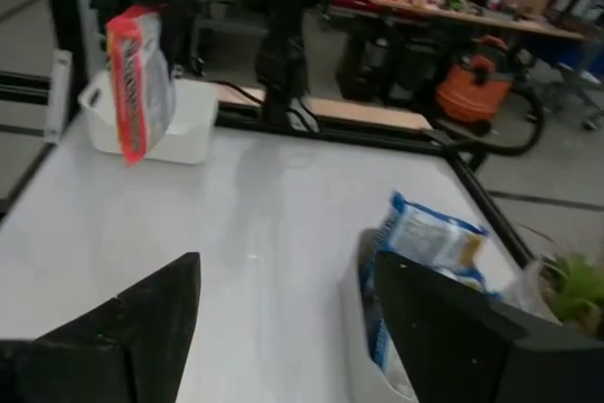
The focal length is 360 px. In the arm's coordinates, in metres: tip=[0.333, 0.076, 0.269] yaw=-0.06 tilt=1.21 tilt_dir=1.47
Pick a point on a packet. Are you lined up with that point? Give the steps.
Packet: at (143, 91)
Going straight down, the gripper lands: below the picture
Error right in the picture ≈ -0.100 m
Error up in the picture ≈ 0.233 m
Picture right, in the arm's axes = (cos(yaw), sin(yaw)) = (cos(-0.06), sin(-0.06)) = (0.998, -0.060)
Picture up, in the arm's axes = (-sin(yaw), cos(yaw)) = (0.060, 0.998)
Move = error right · picture right + error up · picture up = -0.100 · (0.998, -0.060) + 0.233 · (0.060, 0.998) = (-0.086, 0.239) m
Target = tip + move = (0.333, 0.076) + (-0.086, 0.239) = (0.247, 0.315) m
Length of the move = √((-0.086)² + 0.239²) = 0.254 m
Lined up (within 0.02 m)? 0.254 ≥ 0.02, so no
